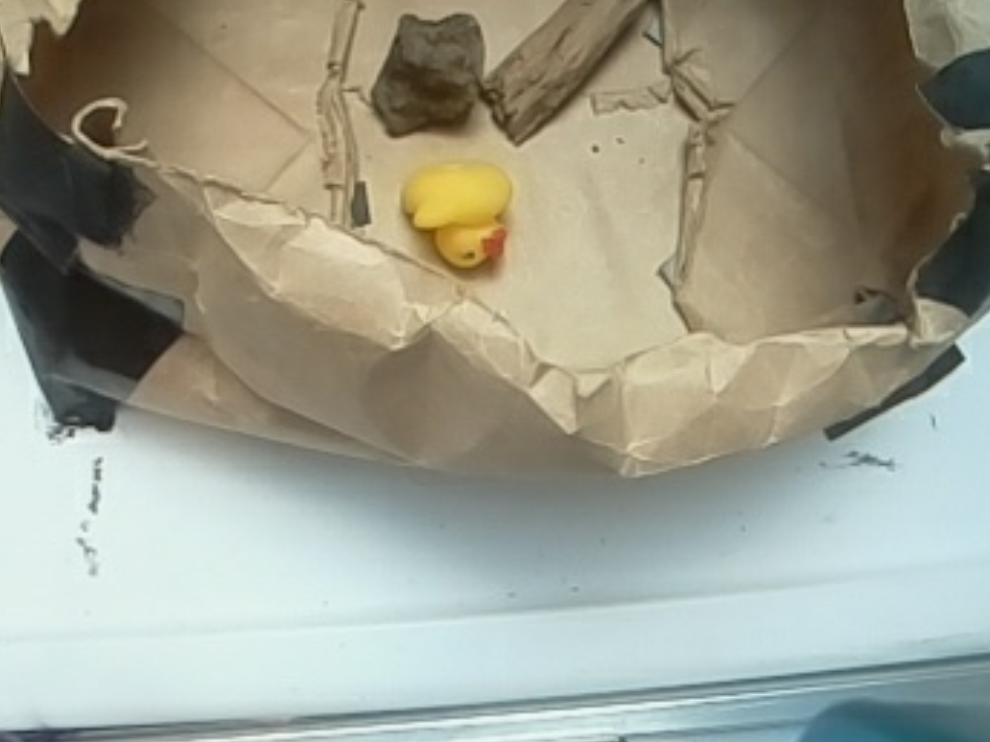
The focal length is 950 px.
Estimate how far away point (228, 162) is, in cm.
30.3
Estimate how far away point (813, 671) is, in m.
0.285
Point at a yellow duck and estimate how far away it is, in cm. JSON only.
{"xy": [453, 199], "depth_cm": 28.6}
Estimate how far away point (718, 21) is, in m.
0.303
